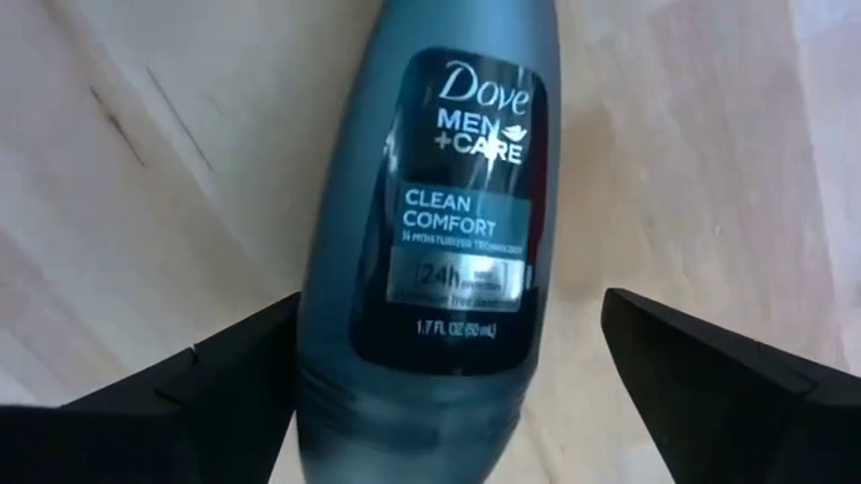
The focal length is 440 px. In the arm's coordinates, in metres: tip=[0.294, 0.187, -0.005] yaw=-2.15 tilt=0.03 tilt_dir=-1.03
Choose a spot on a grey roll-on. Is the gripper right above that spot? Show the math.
Grey roll-on: at (428, 280)
Spot straight below the gripper: (470, 314)
Offset right in the image ≈ -0.011 m
Offset up in the image ≈ 0.024 m
Image right, in the arm's axes = (cos(yaw), sin(yaw)) = (cos(-2.15), sin(-2.15)) = (-0.547, -0.837)
Image up, in the arm's axes = (-sin(yaw), cos(yaw)) = (0.837, -0.547)
Move = offset right × image right + offset up × image up = -0.011 × (-0.547, -0.837) + 0.024 × (0.837, -0.547) = (0.026, -0.004) m
Target = tip + move = (0.294, 0.187) + (0.026, -0.004) = (0.320, 0.183) m
Distance to move = √(0.026² + (-0.004)²) = 0.026 m
Lined up (within 0.02 m)? 0.026 ≥ 0.02, so no
